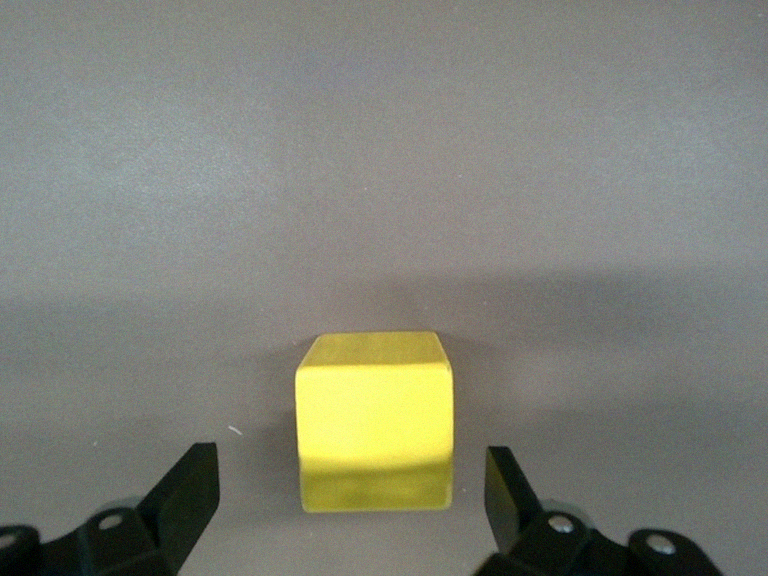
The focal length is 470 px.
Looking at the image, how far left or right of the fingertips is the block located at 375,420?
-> right by 0.7cm
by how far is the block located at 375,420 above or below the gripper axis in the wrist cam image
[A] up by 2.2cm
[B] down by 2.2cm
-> A
